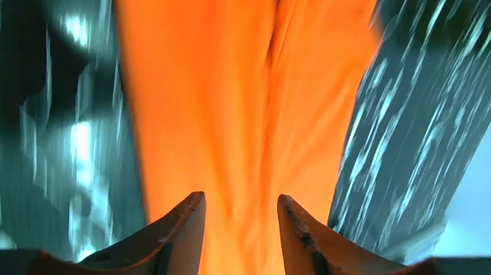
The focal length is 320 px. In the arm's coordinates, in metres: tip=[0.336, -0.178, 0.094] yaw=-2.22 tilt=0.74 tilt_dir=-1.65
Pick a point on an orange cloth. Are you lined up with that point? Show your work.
Orange cloth: at (247, 55)
Where the gripper would land if lowered vertically: (165, 143)
Error right in the image ≈ 0.060 m
Error up in the image ≈ 0.050 m
Image right, in the arm's axes = (cos(yaw), sin(yaw)) = (cos(-2.22), sin(-2.22)) = (-0.605, -0.797)
Image up, in the arm's axes = (-sin(yaw), cos(yaw)) = (0.797, -0.605)
Move = error right × image right + error up × image up = 0.060 × (-0.605, -0.797) + 0.050 × (0.797, -0.605) = (0.004, -0.078) m
Target = tip + move = (0.336, -0.178) + (0.004, -0.078) = (0.340, -0.256) m
Distance to move = √(0.004² + (-0.078)²) = 0.078 m
Lined up (within 0.02 m)? 0.078 ≥ 0.02, so no
